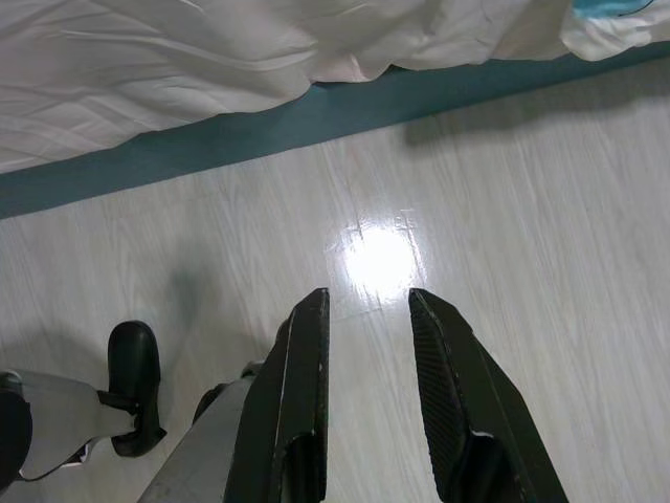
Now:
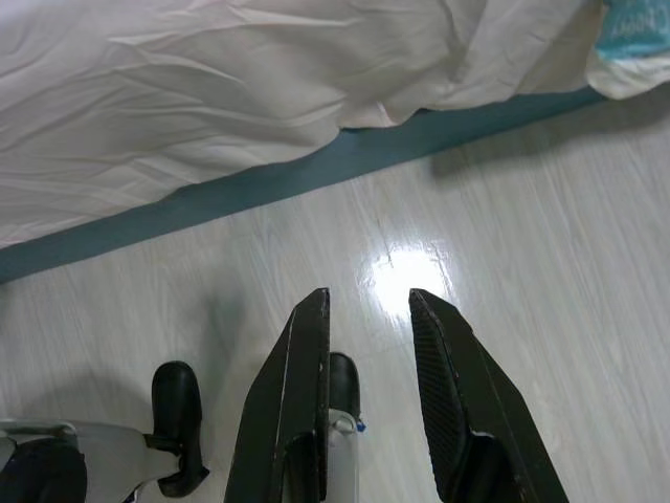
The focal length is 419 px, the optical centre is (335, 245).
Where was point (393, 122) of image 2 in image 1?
[365, 77]
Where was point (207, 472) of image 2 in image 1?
[164, 433]
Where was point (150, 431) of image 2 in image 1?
[104, 388]
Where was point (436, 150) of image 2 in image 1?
[410, 117]
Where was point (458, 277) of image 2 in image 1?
[425, 246]
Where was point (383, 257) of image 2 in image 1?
[352, 223]
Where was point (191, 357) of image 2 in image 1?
[150, 317]
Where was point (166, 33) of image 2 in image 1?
out of view
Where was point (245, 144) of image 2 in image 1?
[208, 87]
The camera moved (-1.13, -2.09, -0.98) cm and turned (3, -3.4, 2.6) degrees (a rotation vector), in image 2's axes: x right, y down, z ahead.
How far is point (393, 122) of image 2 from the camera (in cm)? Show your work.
In image 1: (365, 77)
Lens distortion: small
Corrected for the turn = (365, 77) rotated by (-3, 3.4, -2.6) degrees = (382, 99)
Disparity in y = 99 - 122 = -23 px
Pixels from centre = 99 - 245 = -146 px
Depth = (focal length * move down - pixels from centre * move ahead) / disparity = (419 * (-2.09) - (-146) * (-0.98)) / (-23) = (-875.71 - 143.08) / (-23) = -1018.79 / (-23) = 44.3 cm
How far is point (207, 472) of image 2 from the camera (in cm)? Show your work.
In image 1: (164, 433)
Lens distortion: small
Corrected for the turn = (164, 433) rotated by (-3, 3.4, -2.6) degrees = (198, 463)
Disparity in x = 198 - 207 = -9 px, too small to triangulate
Estimated depth: about 62.2 cm
